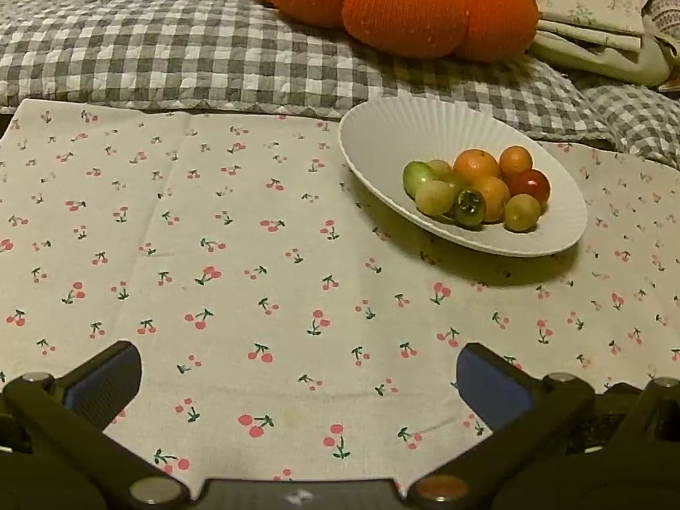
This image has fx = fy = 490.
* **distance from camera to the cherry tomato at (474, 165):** 36.8 centimeters.
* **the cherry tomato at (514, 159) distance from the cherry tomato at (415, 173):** 9.6 centimeters.
